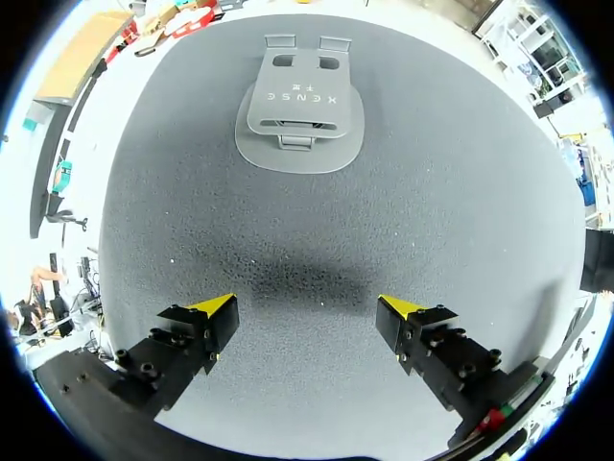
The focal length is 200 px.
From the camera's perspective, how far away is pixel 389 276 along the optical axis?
0.115 metres

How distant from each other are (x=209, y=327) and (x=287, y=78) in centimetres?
13.8

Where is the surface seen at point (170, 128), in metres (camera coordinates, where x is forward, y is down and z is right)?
(0.115, -0.074, -0.105)

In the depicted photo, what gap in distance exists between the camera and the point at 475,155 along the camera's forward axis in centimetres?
12.0

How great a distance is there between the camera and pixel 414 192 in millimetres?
117

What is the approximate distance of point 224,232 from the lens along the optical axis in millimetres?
113

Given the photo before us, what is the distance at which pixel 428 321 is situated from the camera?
0.201 ft

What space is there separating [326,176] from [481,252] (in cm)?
13.7

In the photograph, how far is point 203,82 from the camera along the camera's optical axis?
0.117 m

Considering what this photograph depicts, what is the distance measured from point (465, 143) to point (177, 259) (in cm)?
23.4

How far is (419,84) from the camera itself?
12.1cm

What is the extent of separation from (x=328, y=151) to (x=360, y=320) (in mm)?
106

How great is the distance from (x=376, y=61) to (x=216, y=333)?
21.2cm

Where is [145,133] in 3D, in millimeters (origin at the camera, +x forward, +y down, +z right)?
(114, -77, -136)

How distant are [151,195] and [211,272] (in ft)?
0.242

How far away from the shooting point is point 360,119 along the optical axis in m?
0.118

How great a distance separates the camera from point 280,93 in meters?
0.099

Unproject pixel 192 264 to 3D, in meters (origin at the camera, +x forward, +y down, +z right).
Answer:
(0.112, 0.025, -0.074)
